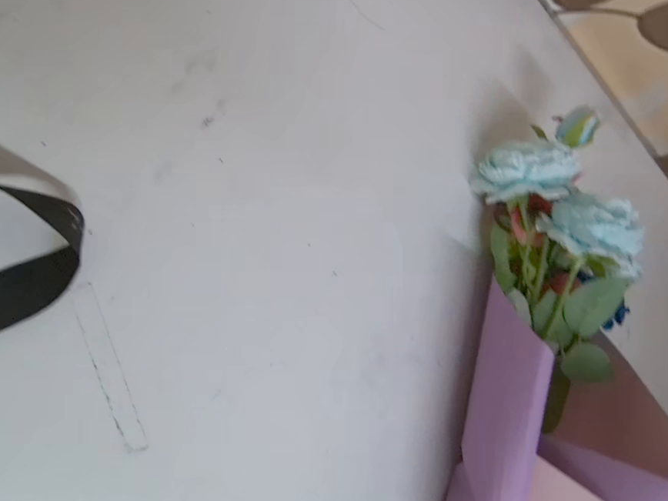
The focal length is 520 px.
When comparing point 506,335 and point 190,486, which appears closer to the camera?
point 190,486

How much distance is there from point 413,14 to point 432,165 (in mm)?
106

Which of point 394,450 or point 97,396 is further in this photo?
point 394,450

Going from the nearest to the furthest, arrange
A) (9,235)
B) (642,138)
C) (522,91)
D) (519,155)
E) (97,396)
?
1. (9,235)
2. (97,396)
3. (519,155)
4. (522,91)
5. (642,138)

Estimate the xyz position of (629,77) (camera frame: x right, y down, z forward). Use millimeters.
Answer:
(312, -176, 635)

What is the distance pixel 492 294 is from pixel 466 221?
2.51 inches

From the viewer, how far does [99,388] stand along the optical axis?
24.6 cm

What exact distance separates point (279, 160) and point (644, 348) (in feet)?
1.82

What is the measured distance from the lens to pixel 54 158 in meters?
0.23

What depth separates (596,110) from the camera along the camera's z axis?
596 millimetres

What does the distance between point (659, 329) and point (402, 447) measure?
0.46 m

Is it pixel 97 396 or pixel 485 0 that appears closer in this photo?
pixel 97 396

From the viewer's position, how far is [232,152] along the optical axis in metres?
0.30

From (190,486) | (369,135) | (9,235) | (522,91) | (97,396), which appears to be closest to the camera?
(9,235)

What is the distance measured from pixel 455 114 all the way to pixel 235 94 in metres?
0.21

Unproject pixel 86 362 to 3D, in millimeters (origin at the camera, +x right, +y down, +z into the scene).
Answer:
(-125, 53, 241)

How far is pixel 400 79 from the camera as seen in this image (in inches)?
15.62

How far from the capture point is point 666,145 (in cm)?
72.4

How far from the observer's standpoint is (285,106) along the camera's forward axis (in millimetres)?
325

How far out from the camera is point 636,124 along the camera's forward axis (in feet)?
2.30

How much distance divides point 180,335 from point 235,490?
0.319 feet

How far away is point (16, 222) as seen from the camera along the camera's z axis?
220mm

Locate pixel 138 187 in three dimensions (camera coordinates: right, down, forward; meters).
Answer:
(-0.105, -0.031, 0.260)
